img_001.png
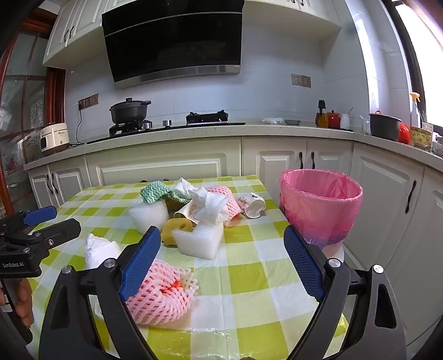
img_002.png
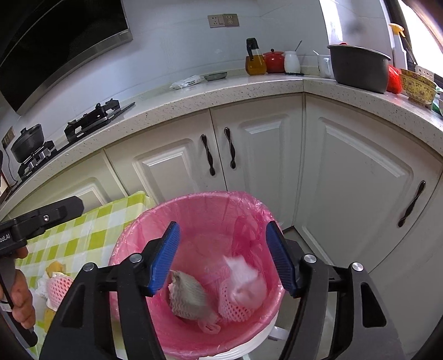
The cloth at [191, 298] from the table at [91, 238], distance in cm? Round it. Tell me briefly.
Close to 29 cm.
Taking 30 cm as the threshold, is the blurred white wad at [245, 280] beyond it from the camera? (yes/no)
No
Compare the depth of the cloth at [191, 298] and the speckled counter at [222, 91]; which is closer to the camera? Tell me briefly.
The nearer one is the cloth.
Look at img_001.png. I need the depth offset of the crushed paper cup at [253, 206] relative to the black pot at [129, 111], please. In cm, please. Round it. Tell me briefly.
About -38 cm.
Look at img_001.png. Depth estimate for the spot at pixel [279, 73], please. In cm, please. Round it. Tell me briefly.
Depth: 105 cm.
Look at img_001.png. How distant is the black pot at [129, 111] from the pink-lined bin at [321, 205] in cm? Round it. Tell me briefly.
The distance is about 95 cm.
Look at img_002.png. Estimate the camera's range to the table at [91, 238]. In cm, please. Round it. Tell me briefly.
I'd say 32 cm.
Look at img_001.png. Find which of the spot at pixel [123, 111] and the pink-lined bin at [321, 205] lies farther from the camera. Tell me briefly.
The spot at pixel [123, 111] sits farther back.
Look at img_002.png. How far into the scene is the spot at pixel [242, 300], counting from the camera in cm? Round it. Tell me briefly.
Roughly 23 cm from the viewpoint.
